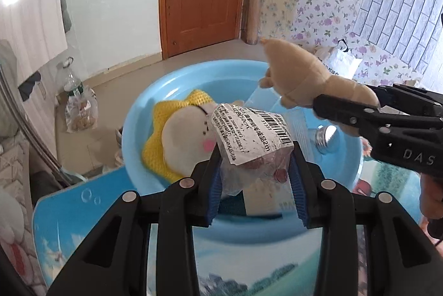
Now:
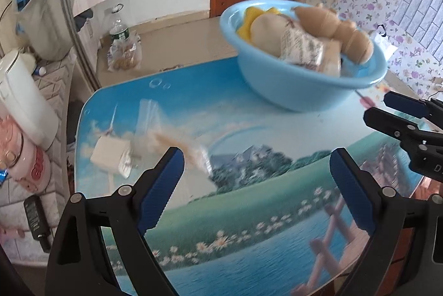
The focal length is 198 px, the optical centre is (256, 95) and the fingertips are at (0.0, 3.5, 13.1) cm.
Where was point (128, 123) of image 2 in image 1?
[72, 246]
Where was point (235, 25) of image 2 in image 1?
[144, 133]
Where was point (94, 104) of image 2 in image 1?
[40, 220]
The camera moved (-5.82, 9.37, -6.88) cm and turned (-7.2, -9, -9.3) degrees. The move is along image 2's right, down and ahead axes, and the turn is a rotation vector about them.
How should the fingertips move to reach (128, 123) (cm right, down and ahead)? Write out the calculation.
In image 1: (72, 246)
Lens distortion: too large to triangulate
Depth by eye ≈ 22.2 cm
Right of the camera ≈ -17.0 cm
Down from the camera ≈ 3.7 cm
Offset = (right, down, depth) - fingertips = (-17.0, 3.7, 22.2) - (0.0, 3.5, 13.1) = (-17.0, 0.2, 9.1) cm
If I closed now, would that point be between the fingertips? no
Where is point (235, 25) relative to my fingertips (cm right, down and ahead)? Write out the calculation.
In image 1: (144, 133)
Lens distortion: too large to triangulate
Depth by eye ≈ 25.8 cm
Right of the camera ≈ -2.9 cm
Down from the camera ≈ -9.6 cm
Offset = (right, down, depth) - fingertips = (-2.9, -9.6, 25.8) - (0.0, 3.5, 13.1) = (-2.9, -13.1, 12.7) cm
If I closed now, would that point be between the fingertips? no
